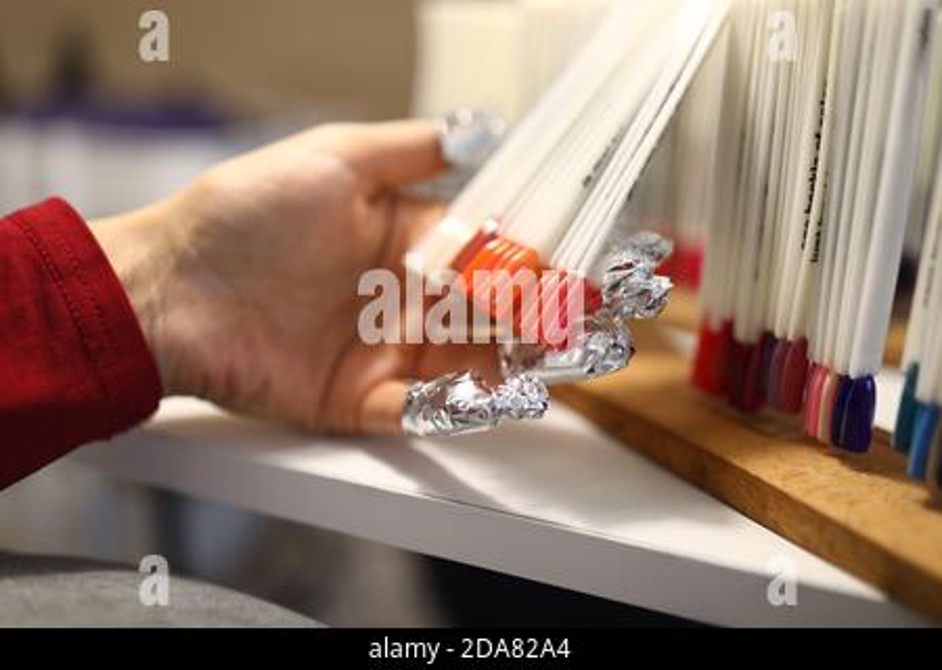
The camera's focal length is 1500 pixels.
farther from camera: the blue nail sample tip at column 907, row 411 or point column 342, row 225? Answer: point column 342, row 225
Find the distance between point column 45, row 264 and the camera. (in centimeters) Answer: 50.8 cm
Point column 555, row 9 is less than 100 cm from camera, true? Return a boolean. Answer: true
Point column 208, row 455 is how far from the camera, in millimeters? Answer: 537 mm
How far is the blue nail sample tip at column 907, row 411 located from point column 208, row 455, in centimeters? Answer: 24.0 cm
